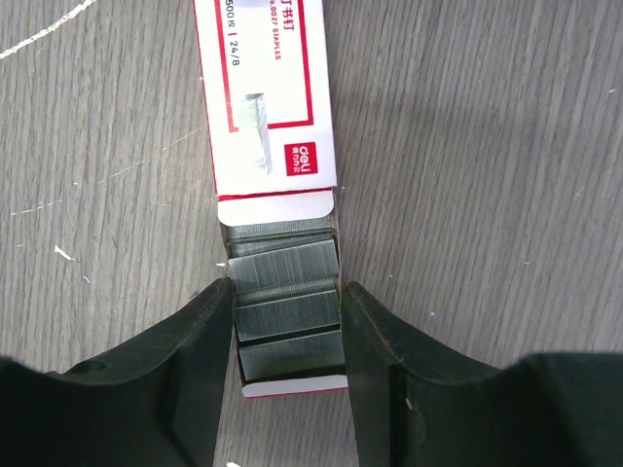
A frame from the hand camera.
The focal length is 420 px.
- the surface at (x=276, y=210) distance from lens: 13.7 cm
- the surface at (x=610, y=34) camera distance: 14.3 cm
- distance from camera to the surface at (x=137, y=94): 14.1 cm
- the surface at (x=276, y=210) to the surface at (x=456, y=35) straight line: 8.3 cm
